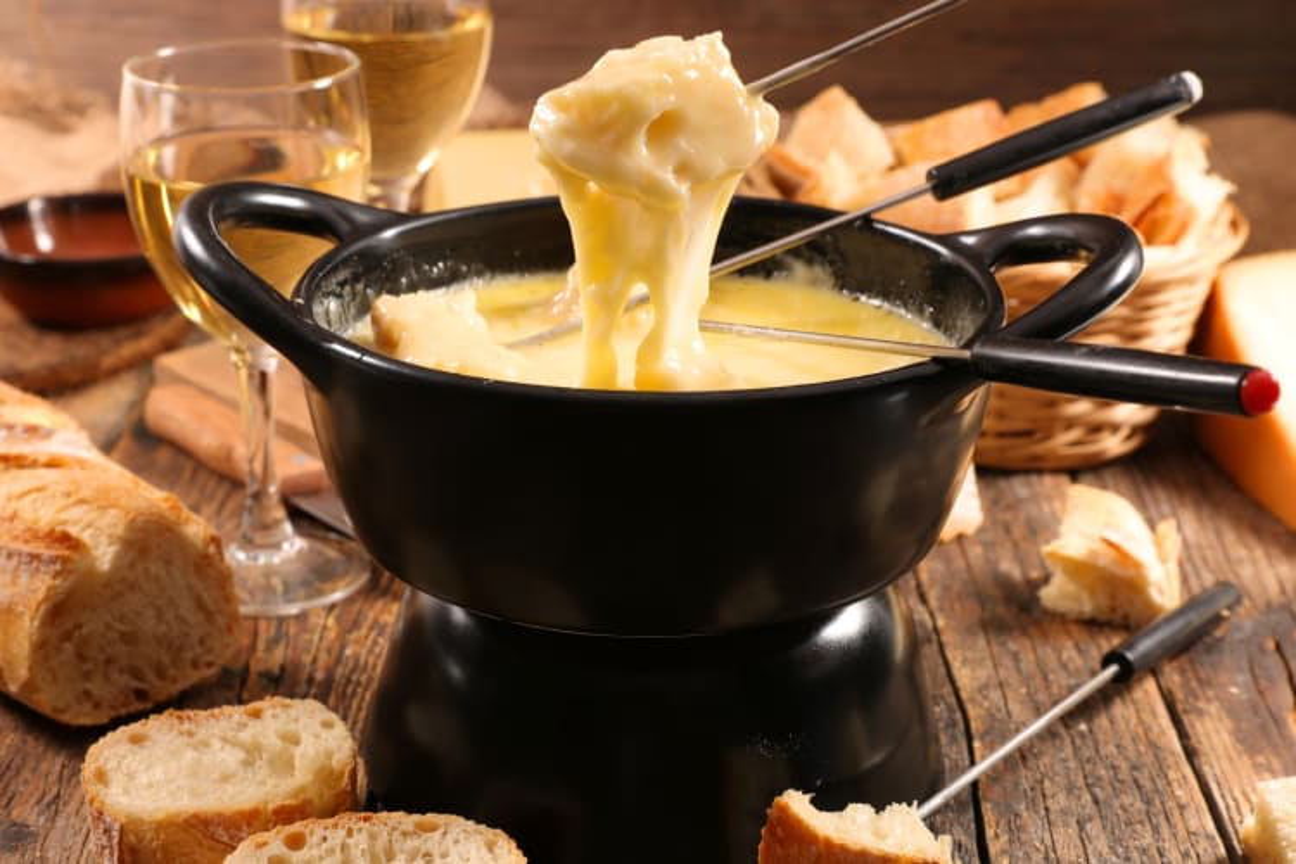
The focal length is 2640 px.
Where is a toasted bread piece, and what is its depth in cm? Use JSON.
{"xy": [1155, 182], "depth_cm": 98.0}
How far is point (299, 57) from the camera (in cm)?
91.3
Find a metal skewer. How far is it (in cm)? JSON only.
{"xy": [977, 170], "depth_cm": 77.3}
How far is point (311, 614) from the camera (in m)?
0.876
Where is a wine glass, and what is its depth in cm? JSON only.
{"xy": [249, 142], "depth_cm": 86.2}
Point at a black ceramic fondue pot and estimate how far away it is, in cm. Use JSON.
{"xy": [640, 453], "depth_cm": 66.7}
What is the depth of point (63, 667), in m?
0.793
